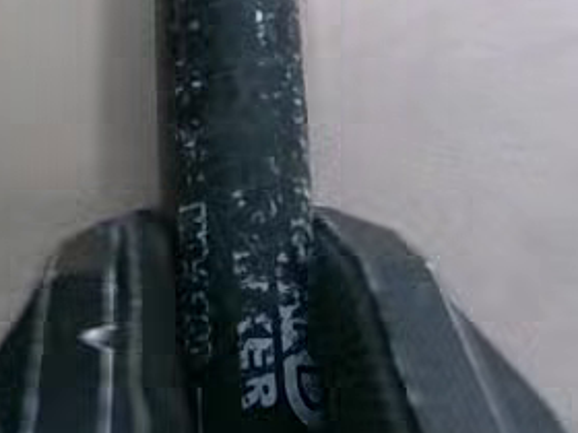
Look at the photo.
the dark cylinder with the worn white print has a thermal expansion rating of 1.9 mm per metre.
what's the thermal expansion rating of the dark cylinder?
it's 1.9 mm per metre.
How far into the scene is pixel x=110, y=211, counting from the camera? Tell me briefly.
That's 101 mm.
please estimate depth for the spot at pixel x=226, y=34
Tell me briefly.
Somewhere near 90 mm.
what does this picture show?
a dark, tube-shaped object with worn white lettering sits between two dark gripper fingers, over a plain pale surface.
Check whether the distance from the camera to pixel x=411, y=143 is below 50 mm.
no
Compute the depth of pixel x=153, y=357 in camera coordinates. Tell me briefly.
Maybe 68 mm.
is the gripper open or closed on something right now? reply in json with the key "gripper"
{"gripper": "closed on something"}
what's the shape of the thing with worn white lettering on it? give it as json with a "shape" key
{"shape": "cylinder"}
